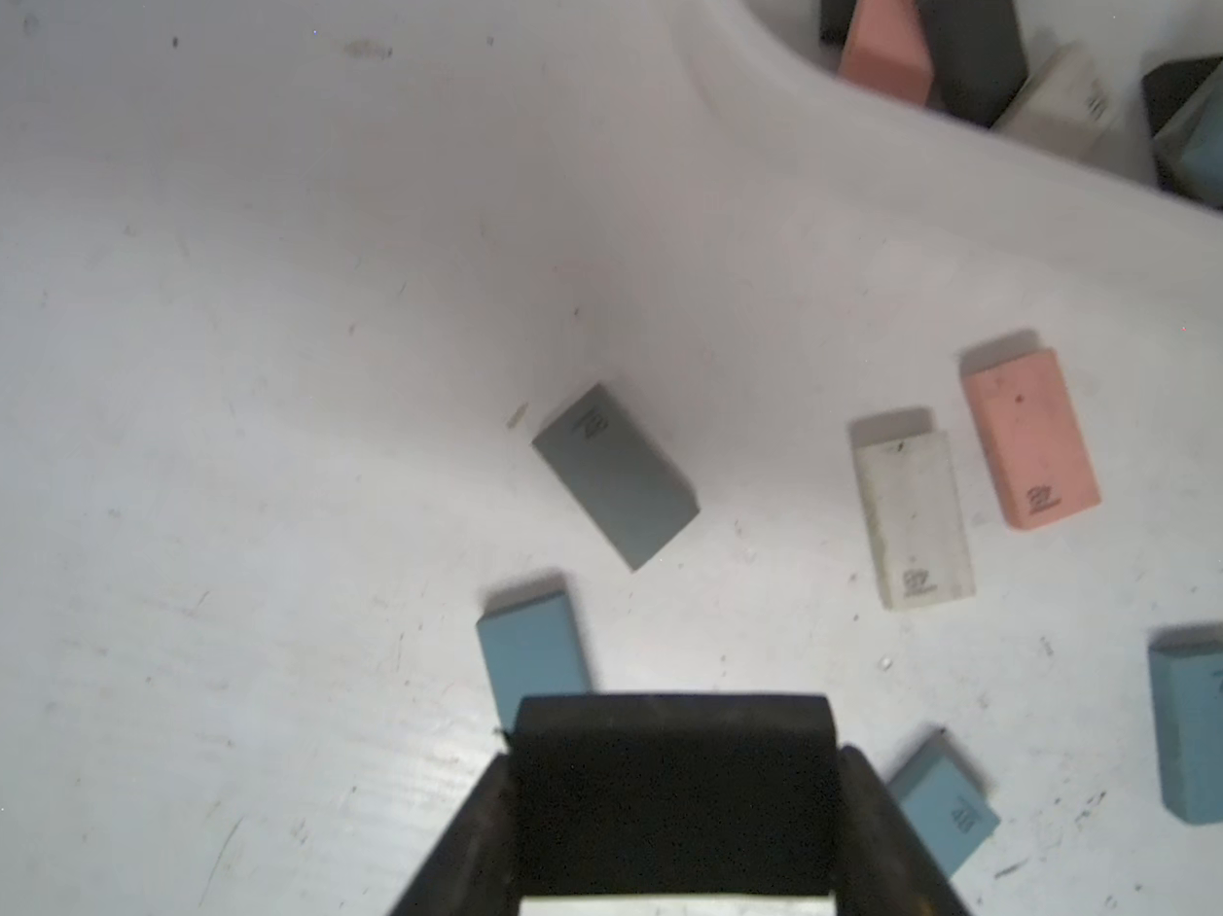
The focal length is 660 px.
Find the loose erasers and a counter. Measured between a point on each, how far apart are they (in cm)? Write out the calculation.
Loose erasers: at (917, 510), depth ≈ 18.3 cm
Counter: at (142, 440), depth ≈ 18.1 cm
Offset across the image ≈ 21.6 cm
Depth offset = 18.3 − 18.1 = 0.2 cm
Straight-line distance = √(offset across the image² + depth offset²) = √(21.6² + 0.2²) = 21.6 cm
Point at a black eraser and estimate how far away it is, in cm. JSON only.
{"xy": [674, 791], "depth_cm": 8.4}
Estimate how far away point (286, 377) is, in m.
0.184
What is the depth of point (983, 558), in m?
0.194
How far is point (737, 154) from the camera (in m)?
0.193
